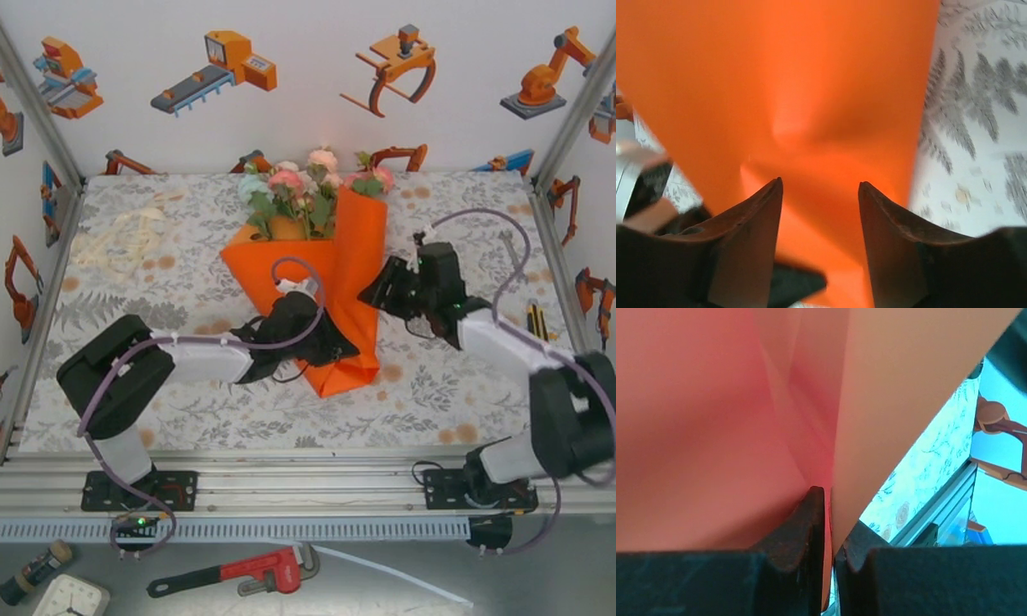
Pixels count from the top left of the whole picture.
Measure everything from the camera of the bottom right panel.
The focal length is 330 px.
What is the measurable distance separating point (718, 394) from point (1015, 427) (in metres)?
0.57

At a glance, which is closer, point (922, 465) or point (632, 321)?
point (632, 321)

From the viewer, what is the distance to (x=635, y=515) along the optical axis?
0.448 ft

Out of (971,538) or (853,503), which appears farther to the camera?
(971,538)

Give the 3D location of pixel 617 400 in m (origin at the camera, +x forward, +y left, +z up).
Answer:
(0.121, 0.076, 0.023)

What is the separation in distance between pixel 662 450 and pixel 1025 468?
618mm

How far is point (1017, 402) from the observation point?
552mm

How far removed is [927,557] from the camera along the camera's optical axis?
3.4cm

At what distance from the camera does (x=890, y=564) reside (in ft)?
0.11

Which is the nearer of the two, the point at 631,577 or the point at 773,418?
the point at 631,577

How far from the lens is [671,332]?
129 mm

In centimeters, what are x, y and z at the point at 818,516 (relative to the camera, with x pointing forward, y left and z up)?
(10.9, 0.1, -1.8)

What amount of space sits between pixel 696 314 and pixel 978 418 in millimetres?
581

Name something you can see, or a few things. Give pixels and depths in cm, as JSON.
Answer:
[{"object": "paper", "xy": [684, 403], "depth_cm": 14.0}]

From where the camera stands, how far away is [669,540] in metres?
0.15

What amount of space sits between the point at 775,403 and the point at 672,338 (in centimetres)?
5.8

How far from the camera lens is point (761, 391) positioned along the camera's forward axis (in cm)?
16.4

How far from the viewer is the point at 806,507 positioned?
0.384 feet
